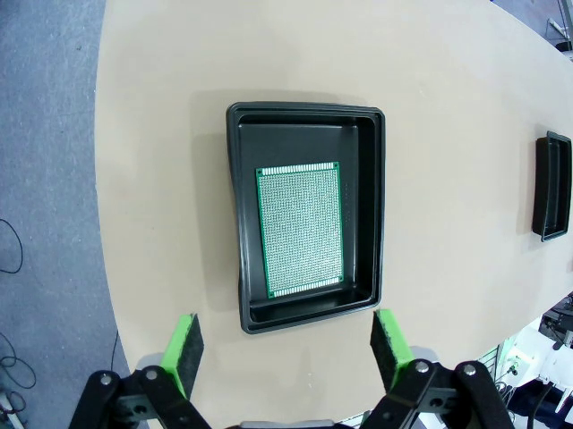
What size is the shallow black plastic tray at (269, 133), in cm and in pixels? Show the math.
Real size: about 18.8 cm
Opposite edges: (305, 103), (305, 322)
Size in pixels = 322 - 103 = 219 px
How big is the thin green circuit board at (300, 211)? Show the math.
Real size: about 11.8 cm
Opposite edges: (297, 166), (307, 289)
Size in pixels = sqrt((307 - 297)^2 + (289 - 166)^2) = 123 px
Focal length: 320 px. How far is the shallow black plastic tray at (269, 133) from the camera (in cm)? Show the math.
Depth = focal length * real size / size in pixels = 320 * 18.8 / 219 = 27.5 cm
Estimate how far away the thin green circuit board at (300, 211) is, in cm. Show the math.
Depth = focal length * real size / size in pixels = 320 * 11.8 / 123 = 30.7 cm
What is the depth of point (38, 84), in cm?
82.2
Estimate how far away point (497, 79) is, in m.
0.371
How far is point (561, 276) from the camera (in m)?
0.560
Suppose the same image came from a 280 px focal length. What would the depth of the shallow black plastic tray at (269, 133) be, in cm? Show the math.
Depth = focal length * real size / size in pixels = 280 * 18.8 / 219 = 24.0 cm
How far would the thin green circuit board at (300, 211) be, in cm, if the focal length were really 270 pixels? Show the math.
Depth = focal length * real size / size in pixels = 270 * 11.8 / 123 = 25.9 cm
